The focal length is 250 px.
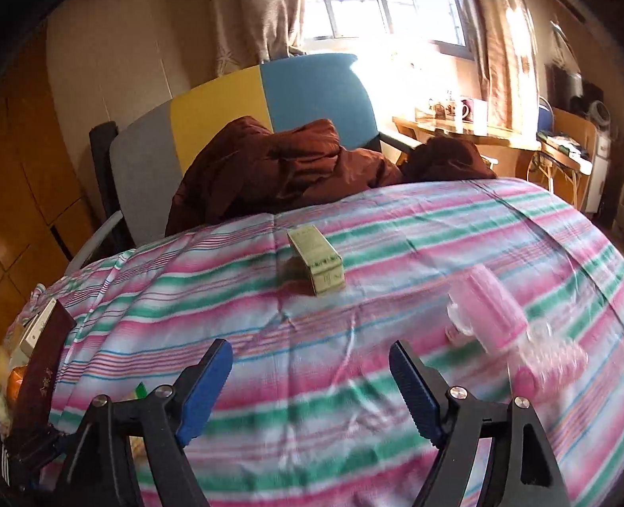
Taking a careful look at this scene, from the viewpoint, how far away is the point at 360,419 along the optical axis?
12.3cm

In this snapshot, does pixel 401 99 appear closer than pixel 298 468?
No

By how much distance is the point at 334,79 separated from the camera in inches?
28.71

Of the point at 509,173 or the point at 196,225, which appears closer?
the point at 196,225

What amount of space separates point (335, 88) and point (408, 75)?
41.4 centimetres

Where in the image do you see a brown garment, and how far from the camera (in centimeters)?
(287, 166), 31.2 centimeters

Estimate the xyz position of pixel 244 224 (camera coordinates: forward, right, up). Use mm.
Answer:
(349, -99, 43)

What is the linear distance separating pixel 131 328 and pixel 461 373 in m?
0.316

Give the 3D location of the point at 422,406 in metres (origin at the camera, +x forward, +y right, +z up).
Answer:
(0.069, 0.040, -0.054)

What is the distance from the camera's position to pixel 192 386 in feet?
0.234

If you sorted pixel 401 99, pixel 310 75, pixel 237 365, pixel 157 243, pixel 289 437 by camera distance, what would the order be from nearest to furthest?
pixel 289 437, pixel 237 365, pixel 157 243, pixel 310 75, pixel 401 99

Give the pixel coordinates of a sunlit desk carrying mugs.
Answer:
[487,133]

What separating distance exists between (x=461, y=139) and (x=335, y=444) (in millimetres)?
500

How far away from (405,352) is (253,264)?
21.1cm

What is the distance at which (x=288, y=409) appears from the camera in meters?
0.137

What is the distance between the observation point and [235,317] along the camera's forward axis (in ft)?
0.699

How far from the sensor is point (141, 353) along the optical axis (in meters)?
0.188

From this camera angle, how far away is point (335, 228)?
300 mm

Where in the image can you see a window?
(383, 15)

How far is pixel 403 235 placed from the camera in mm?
267
